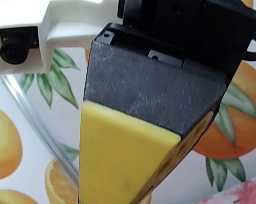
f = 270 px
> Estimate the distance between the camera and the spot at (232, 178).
~68 centimetres
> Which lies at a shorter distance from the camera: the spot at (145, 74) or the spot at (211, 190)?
The spot at (145, 74)
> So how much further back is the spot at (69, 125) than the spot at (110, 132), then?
~74 centimetres
